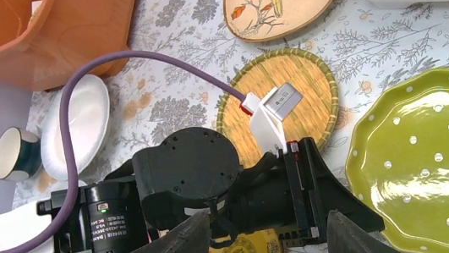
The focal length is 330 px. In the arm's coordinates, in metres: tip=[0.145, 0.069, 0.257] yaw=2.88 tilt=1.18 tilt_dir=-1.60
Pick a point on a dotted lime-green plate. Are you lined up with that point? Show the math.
Dotted lime-green plate: at (444, 159)
Going straight down, the gripper lands at: (378, 242)
Gap right in the picture ≈ 0.071 m
Gap up in the picture ≈ 0.082 m
Picture right, in the arm's axes = (cos(yaw), sin(yaw)) = (cos(2.88), sin(2.88)) = (-0.966, 0.259)
Picture up, in the arm's axes = (-sin(yaw), cos(yaw)) = (-0.259, -0.966)
Move = gap right · picture right + gap up · picture up = 0.071 · (-0.966, 0.259) + 0.082 · (-0.259, -0.966) = (-0.090, -0.061) m
Target = tip + move = (0.145, 0.069) + (-0.090, -0.061) = (0.055, 0.008) m
Length of the move = √((-0.090)² + (-0.061)²) = 0.109 m
Lined up (within 0.02 m)? 0.109 ≥ 0.02, so no
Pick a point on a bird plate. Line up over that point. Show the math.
Bird plate: at (269, 3)
Going straight down, the gripper lands at: (378, 242)
Gap right in the picture ≈ -0.132 m
Gap up in the picture ≈ 0.351 m
Picture right, in the arm's axes = (cos(yaw), sin(yaw)) = (cos(2.88), sin(2.88)) = (-0.966, 0.259)
Picture up, in the arm's axes = (-sin(yaw), cos(yaw)) = (-0.259, -0.966)
Move = gap right · picture right + gap up · picture up = -0.132 · (-0.966, 0.259) + 0.351 · (-0.259, -0.966) = (0.037, -0.373) m
Target = tip + move = (0.145, 0.069) + (0.037, -0.373) = (0.182, -0.304) m
Length of the move = √(0.037² + (-0.373)²) = 0.375 m
Lined up before the move (within 0.02 m)? 0.375 ≥ 0.02, so no
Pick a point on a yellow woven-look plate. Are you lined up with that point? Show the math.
Yellow woven-look plate: at (293, 66)
Going straight down, the gripper lands at: (378, 242)
Gap right in the picture ≈ -0.092 m
Gap up in the picture ≈ 0.231 m
Picture right, in the arm's axes = (cos(yaw), sin(yaw)) = (cos(2.88), sin(2.88)) = (-0.966, 0.259)
Picture up, in the arm's axes = (-sin(yaw), cos(yaw)) = (-0.259, -0.966)
Move = gap right · picture right + gap up · picture up = -0.092 · (-0.966, 0.259) + 0.231 · (-0.259, -0.966) = (0.029, -0.247) m
Target = tip + move = (0.145, 0.069) + (0.029, -0.247) = (0.174, -0.178) m
Length of the move = √(0.029² + (-0.247)²) = 0.249 m
Lined up (within 0.02 m)? 0.249 ≥ 0.02, so no
